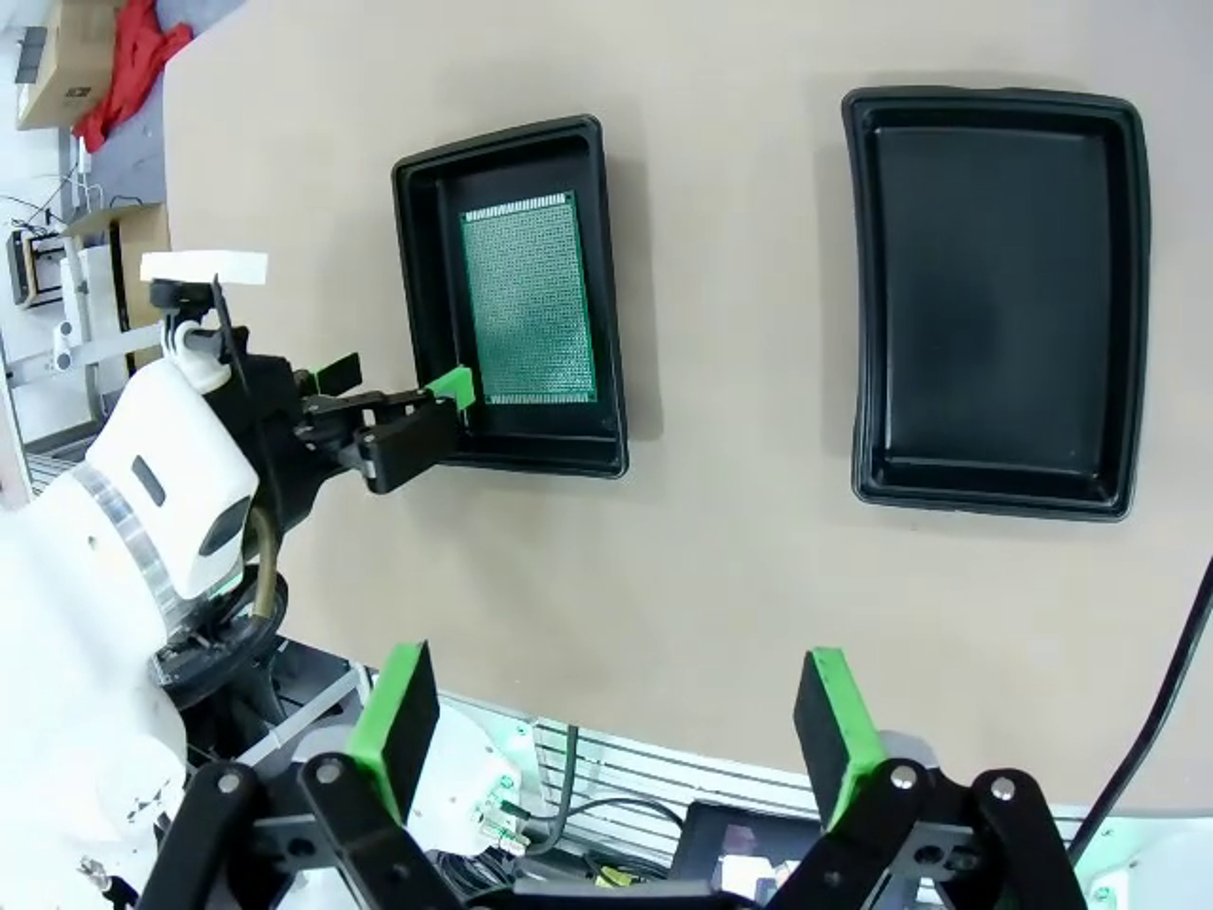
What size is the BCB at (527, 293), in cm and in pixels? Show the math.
True size ≈ 12.2 cm
Opposite edges: (516, 200), (540, 404)
Size in pixels = √((540 - 516)² + (404 - 200)²) = 205 px
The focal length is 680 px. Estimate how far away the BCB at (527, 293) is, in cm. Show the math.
Distance = focal length · true size / size in pixels = 680 · 12.2 / 205 = 40.5 cm
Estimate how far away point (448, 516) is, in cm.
46.8
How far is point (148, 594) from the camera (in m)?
0.209
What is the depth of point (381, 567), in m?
0.519
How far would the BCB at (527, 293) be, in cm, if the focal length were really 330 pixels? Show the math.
Distance = focal length · true size / size in pixels = 330 · 12.2 / 205 = 19.6 cm
